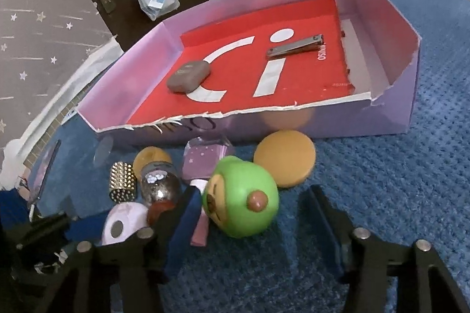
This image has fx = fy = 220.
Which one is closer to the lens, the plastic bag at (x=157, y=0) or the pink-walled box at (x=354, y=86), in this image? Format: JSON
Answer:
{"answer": "pink-walled box"}
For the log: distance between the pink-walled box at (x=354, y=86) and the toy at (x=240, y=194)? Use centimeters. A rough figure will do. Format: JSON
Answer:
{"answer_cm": 13}
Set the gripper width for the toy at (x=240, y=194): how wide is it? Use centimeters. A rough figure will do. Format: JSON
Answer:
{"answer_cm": 4}
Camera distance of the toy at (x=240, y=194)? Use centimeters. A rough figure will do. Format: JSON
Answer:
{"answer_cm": 10}
